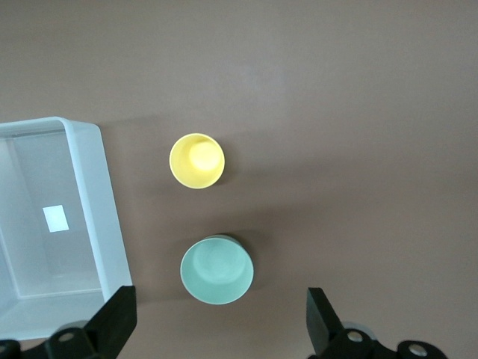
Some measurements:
Q: how far sideways is the yellow cup from the tool tip
A: left: 6.4 cm
Q: Does the end effector need a leftward or rightward shift to align with the mint-green bowl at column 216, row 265?
A: left
Q: How far is the yellow cup in front of your fingers, counting only the direction they point?
A: 32.2 cm
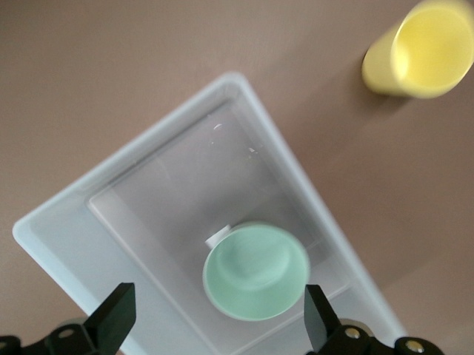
Q: how far sideways is the yellow cup from the tool tip
A: right: 20.4 cm
Q: How far is the yellow cup in front of your fingers, counting only the direction they point?
A: 15.7 cm
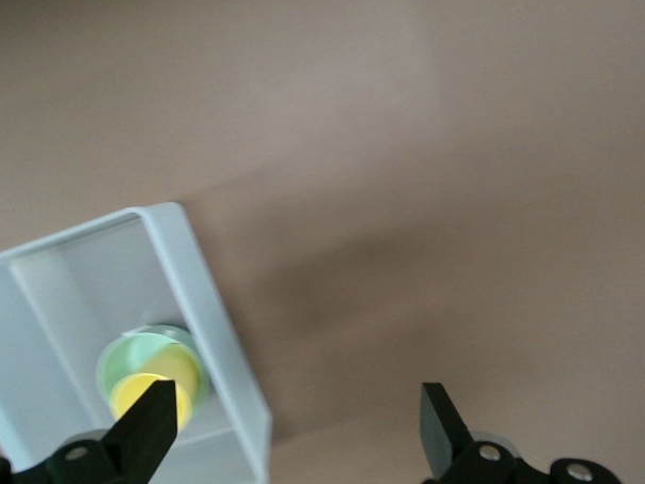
Q: how far sideways is the yellow cup from the tool tip
A: left: 16.0 cm
Q: How far is the yellow cup in front of your fingers, counting only the direction they point?
A: 28.1 cm
